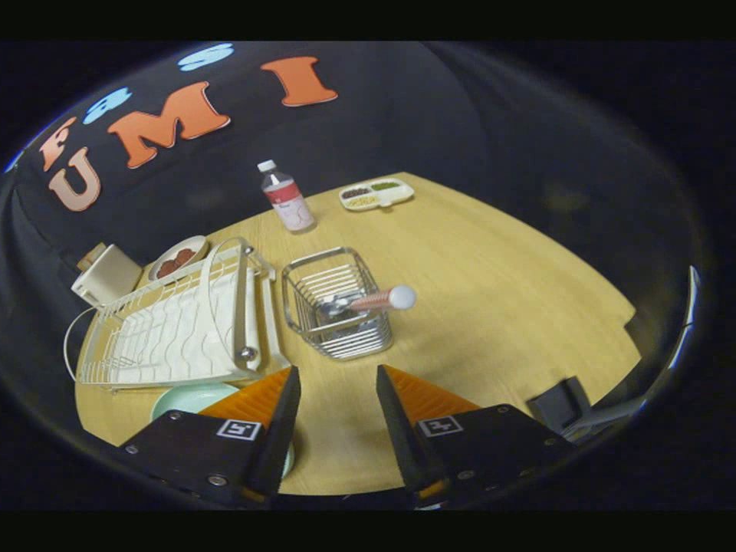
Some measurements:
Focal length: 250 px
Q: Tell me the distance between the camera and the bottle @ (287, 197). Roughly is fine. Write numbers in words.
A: sixteen inches
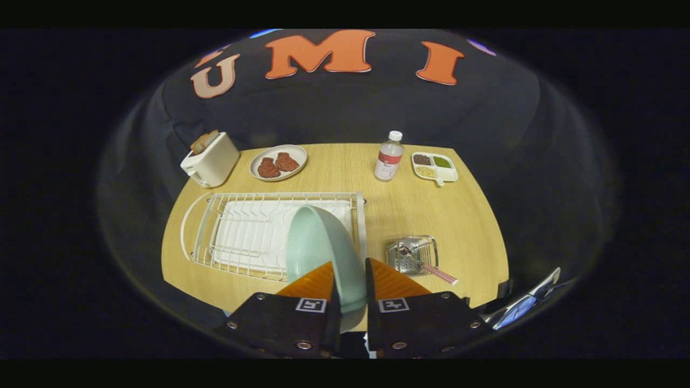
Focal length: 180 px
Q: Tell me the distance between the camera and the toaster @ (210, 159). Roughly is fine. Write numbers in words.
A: sixteen inches
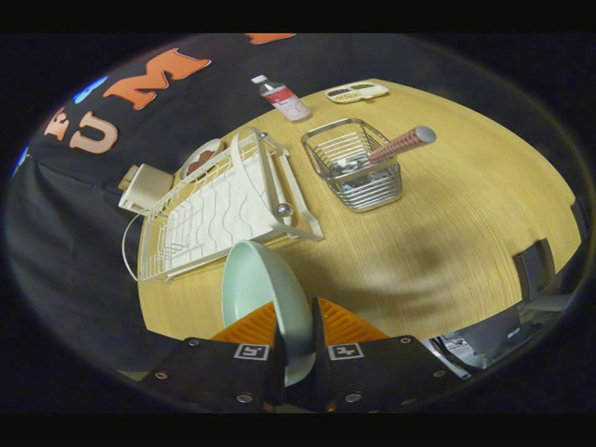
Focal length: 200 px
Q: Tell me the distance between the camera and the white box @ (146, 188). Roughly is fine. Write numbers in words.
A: twenty-one inches
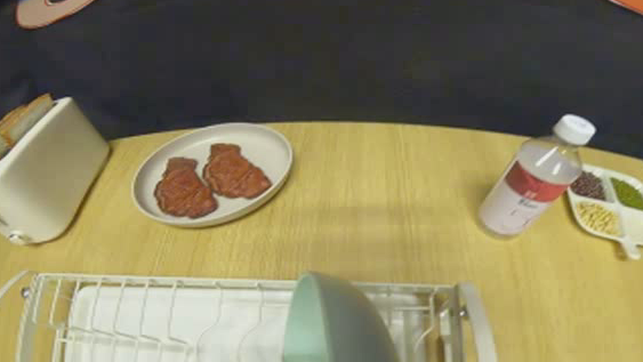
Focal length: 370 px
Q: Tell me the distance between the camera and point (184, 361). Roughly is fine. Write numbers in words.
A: eleven inches
